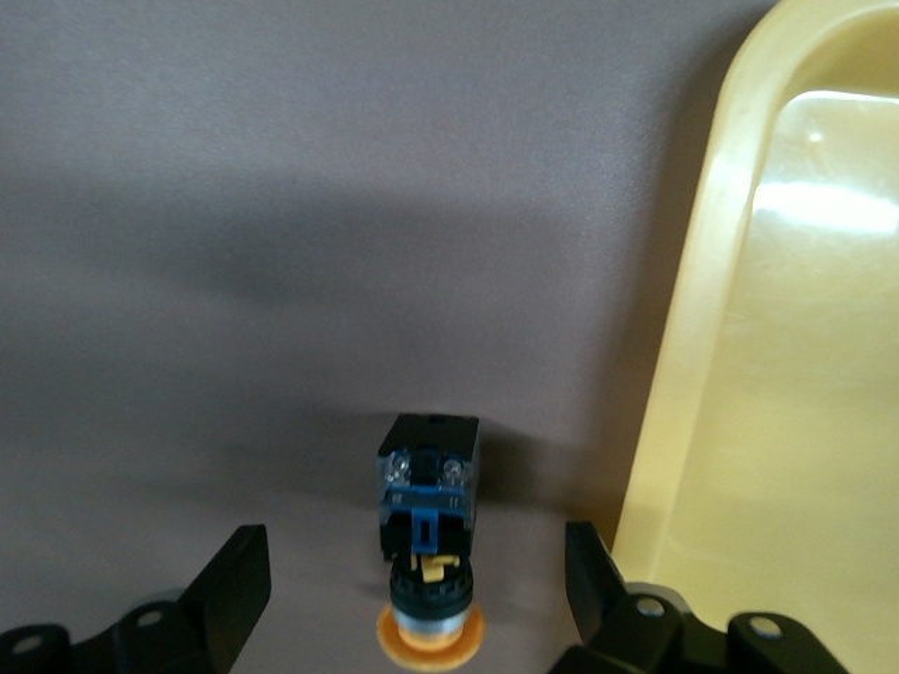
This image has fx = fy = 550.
In your own frame, how far and which ways do you need to move to touch the yellow tray seen at column 703, row 353? right by 0.079 m, then up by 0.057 m, then back by 0.010 m
Determine whether the orange-yellow cap seen at column 431, row 653 is within 0.075 m of the end-effector fingertips. Write 1 for yes and 0 for no. 1
